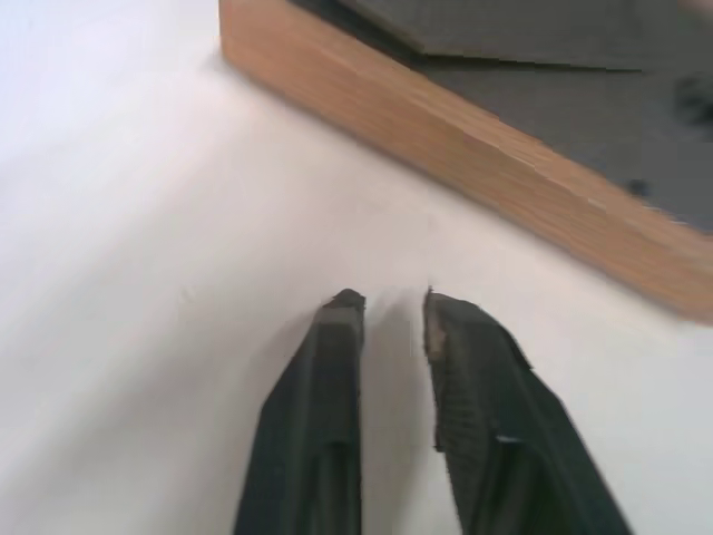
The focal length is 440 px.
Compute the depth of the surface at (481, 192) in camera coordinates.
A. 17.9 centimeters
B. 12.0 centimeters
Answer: B
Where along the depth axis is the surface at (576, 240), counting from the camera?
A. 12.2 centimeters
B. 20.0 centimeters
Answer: A
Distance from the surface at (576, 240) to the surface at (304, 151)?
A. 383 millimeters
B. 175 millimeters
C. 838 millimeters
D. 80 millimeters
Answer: D
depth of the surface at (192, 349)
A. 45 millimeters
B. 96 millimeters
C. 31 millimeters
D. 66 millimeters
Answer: B
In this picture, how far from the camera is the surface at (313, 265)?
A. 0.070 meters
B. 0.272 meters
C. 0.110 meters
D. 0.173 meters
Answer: C
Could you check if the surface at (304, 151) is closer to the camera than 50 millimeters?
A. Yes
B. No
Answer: B
